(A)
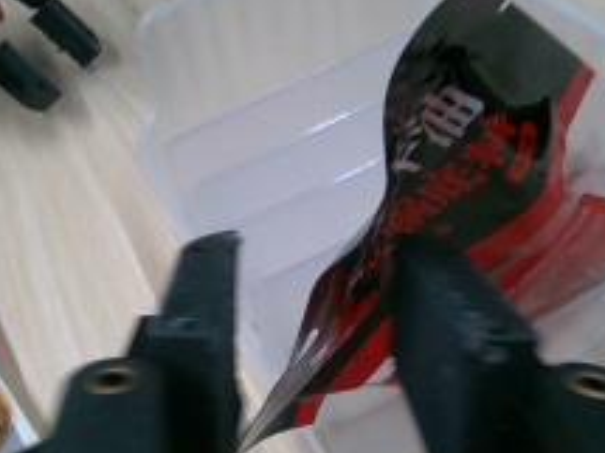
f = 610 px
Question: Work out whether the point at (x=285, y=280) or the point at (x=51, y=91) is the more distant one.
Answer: The point at (x=51, y=91).

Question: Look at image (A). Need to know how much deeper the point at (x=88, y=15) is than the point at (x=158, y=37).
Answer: 170mm.

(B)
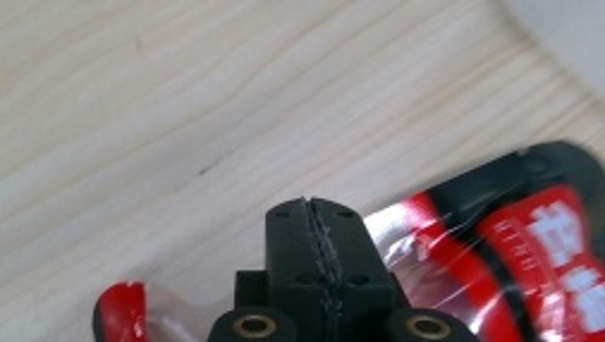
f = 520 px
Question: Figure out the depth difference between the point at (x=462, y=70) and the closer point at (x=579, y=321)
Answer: 59mm.

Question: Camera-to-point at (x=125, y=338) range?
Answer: 101mm.

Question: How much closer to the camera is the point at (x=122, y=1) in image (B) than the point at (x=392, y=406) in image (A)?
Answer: 42mm.

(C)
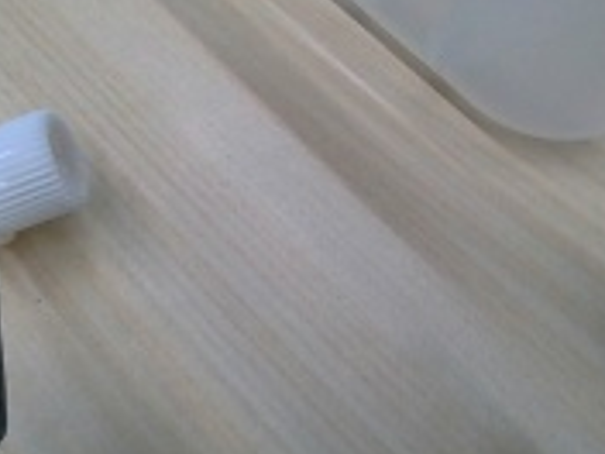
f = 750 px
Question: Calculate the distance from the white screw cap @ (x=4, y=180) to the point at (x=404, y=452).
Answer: 76mm.

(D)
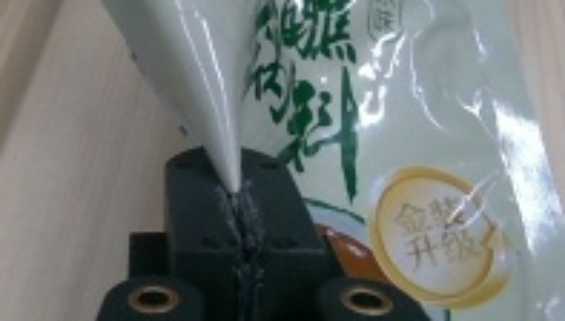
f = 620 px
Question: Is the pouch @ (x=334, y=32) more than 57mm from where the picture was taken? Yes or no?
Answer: Yes.

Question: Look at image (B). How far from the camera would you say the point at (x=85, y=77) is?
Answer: 165mm.

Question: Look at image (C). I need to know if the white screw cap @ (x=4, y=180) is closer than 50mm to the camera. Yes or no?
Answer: No.

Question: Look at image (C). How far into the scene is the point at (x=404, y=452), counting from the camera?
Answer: 119mm.

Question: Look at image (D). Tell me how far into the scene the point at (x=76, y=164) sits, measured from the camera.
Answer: 183mm.

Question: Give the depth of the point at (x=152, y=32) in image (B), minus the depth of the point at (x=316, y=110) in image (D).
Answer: 51mm.

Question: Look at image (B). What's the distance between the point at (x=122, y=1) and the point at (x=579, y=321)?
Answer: 166mm.

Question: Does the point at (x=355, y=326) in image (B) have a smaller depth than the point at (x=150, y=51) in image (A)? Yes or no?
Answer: Yes.

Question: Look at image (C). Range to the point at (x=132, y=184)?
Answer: 140mm.

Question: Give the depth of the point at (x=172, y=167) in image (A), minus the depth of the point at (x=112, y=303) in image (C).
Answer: 115mm.

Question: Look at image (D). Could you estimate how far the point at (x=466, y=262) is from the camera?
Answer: 134mm.

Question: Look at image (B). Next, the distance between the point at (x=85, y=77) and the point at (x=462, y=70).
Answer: 122mm.

